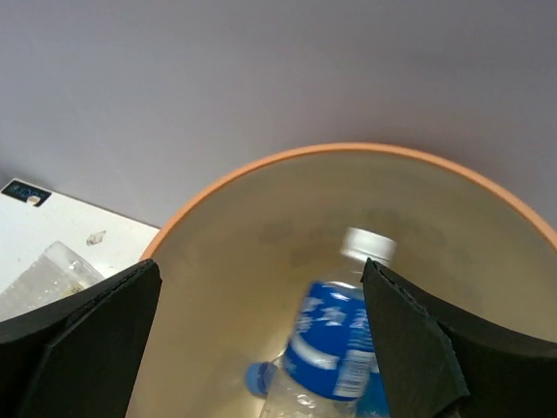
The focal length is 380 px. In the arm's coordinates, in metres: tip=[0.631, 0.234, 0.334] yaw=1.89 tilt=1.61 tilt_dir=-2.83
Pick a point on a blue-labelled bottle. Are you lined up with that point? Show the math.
Blue-labelled bottle: at (320, 378)
Spot straight below the gripper: (298, 389)
Error right in the picture ≈ 0.015 m
Error up in the picture ≈ 0.004 m
Picture right, in the arm's axes = (cos(yaw), sin(yaw)) = (cos(1.89), sin(1.89)) = (-0.314, 0.949)
Picture up, in the arm's axes = (-sin(yaw), cos(yaw)) = (-0.949, -0.314)
Move = error right * picture right + error up * picture up = 0.015 * (-0.314, 0.949) + 0.004 * (-0.949, -0.314) = (-0.009, 0.013) m
Goal = tip + move = (0.631, 0.234) + (-0.009, 0.013) = (0.622, 0.247) m
Length of the move = sqrt((-0.009)^2 + 0.013^2) = 0.016 m
Lined up (within 0.02 m)? 0.016 < 0.02, so yes
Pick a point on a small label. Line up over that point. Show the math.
Small label: at (329, 356)
Spot straight below the gripper: (298, 389)
Error right in the picture ≈ 0.021 m
Error up in the picture ≈ 0.017 m
Picture right, in the arm's axes = (cos(yaw), sin(yaw)) = (cos(1.89), sin(1.89)) = (-0.314, 0.949)
Picture up, in the arm's axes = (-sin(yaw), cos(yaw)) = (-0.949, -0.314)
Move = error right * picture right + error up * picture up = 0.021 * (-0.314, 0.949) + 0.017 * (-0.949, -0.314) = (-0.023, 0.015) m
Goal = tip + move = (0.631, 0.234) + (-0.023, 0.015) = (0.608, 0.249) m
Length of the move = sqrt((-0.023)^2 + 0.015^2) = 0.027 m
Lined up before the move (within 0.02 m)? 0.027 >= 0.02, so no
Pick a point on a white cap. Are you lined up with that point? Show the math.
White cap: at (366, 250)
Spot straight below the gripper: (298, 389)
Error right in the picture ≈ 0.055 m
Error up in the picture ≈ 0.083 m
Picture right, in the arm's axes = (cos(yaw), sin(yaw)) = (cos(1.89), sin(1.89)) = (-0.314, 0.949)
Picture up, in the arm's axes = (-sin(yaw), cos(yaw)) = (-0.949, -0.314)
Move = error right * picture right + error up * picture up = 0.055 * (-0.314, 0.949) + 0.083 * (-0.949, -0.314) = (-0.096, 0.026) m
Goal = tip + move = (0.631, 0.234) + (-0.096, 0.026) = (0.535, 0.260) m
Length of the move = sqrt((-0.096)^2 + 0.026^2) = 0.099 m
Lined up (within 0.02 m)? 0.099 >= 0.02, so no
